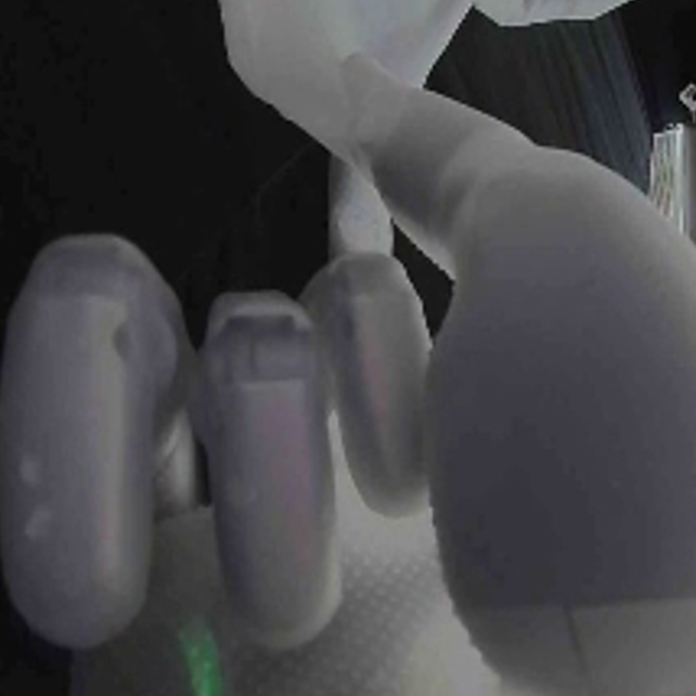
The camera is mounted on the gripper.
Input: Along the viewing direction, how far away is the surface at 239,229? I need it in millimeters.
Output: 524 millimeters.
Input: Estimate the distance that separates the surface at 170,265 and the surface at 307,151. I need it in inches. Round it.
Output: 9 inches.
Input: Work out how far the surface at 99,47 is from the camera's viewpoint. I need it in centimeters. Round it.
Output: 40 centimeters.
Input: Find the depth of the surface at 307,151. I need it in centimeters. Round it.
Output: 59 centimeters.
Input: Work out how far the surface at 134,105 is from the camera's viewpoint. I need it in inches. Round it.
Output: 17 inches.
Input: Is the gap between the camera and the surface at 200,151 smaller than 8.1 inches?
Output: No.
